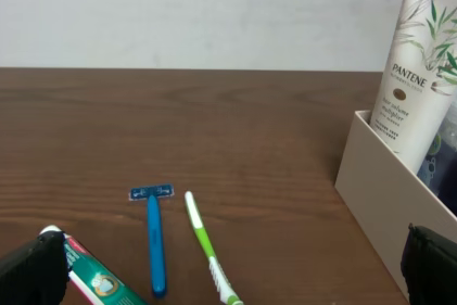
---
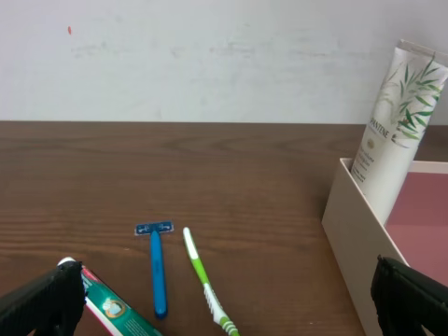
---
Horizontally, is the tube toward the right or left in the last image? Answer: right
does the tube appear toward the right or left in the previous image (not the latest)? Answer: right
